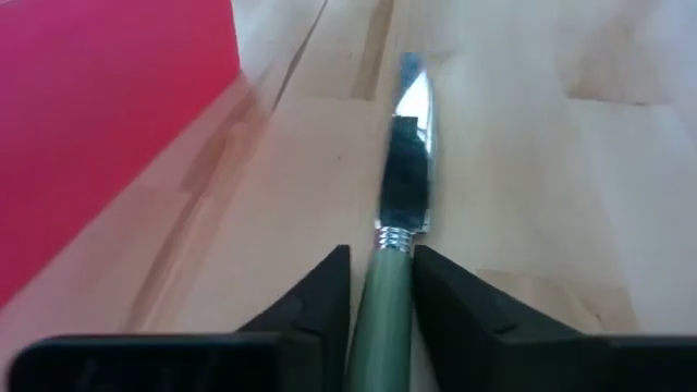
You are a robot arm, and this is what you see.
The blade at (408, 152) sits 10.6 cm from the camera.
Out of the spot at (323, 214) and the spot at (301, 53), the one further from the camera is the spot at (301, 53).
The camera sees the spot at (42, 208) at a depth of 10.1 cm.
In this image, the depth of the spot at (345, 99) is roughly 12.5 cm.
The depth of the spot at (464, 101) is 12.1 cm.
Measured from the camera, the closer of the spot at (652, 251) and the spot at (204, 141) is the spot at (652, 251).
